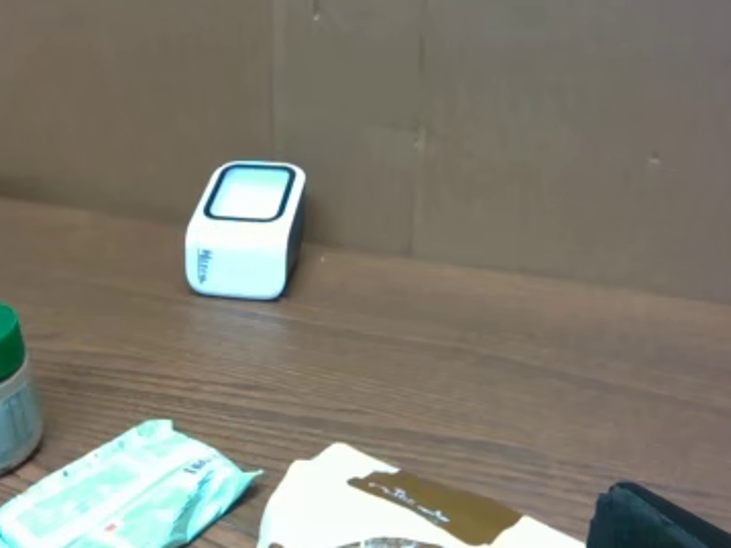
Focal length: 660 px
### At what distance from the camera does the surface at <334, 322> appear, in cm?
About 53.8 cm

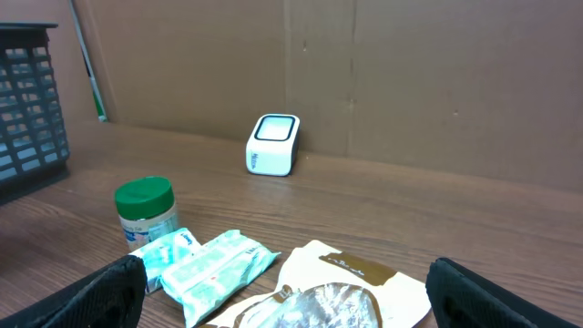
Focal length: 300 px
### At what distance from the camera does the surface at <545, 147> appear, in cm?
About 49.1 cm

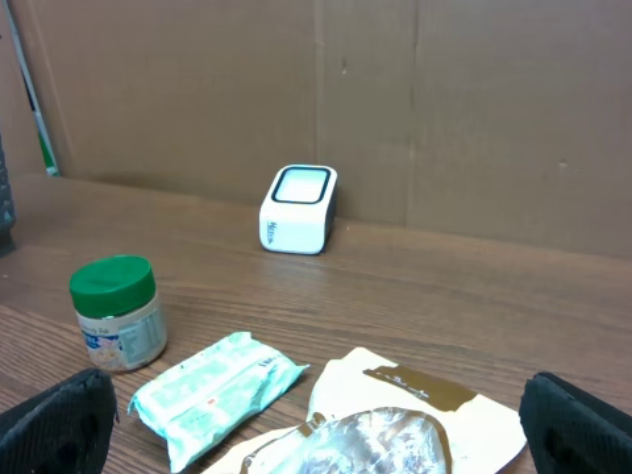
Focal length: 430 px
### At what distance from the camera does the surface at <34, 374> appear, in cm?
About 37.9 cm

